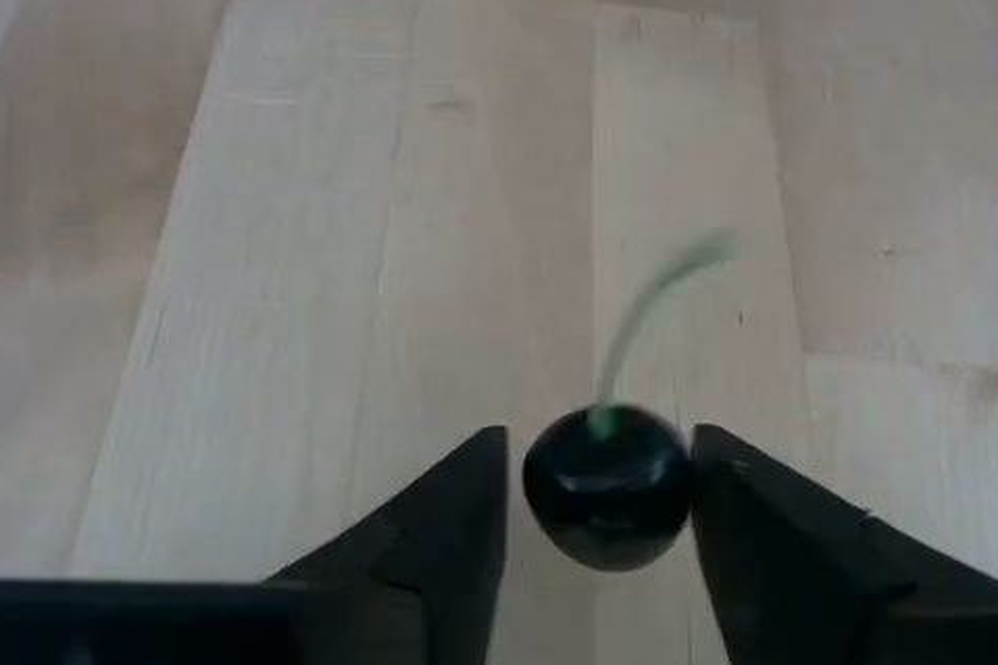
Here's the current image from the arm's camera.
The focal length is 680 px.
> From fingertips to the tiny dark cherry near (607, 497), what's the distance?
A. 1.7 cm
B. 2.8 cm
A. 1.7 cm
